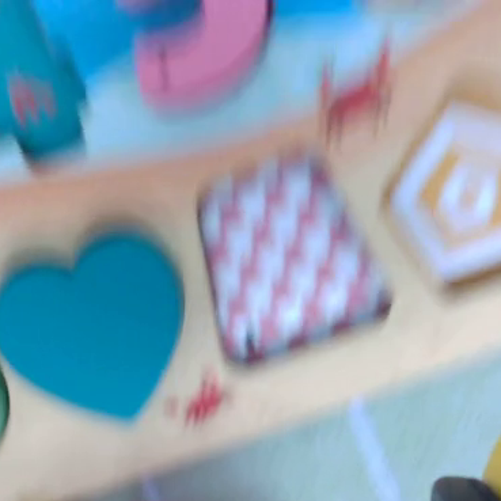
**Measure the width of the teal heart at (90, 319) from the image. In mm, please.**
34 mm.

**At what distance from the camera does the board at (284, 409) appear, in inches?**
6.6 in.

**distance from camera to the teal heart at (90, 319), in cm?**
15.6 cm.

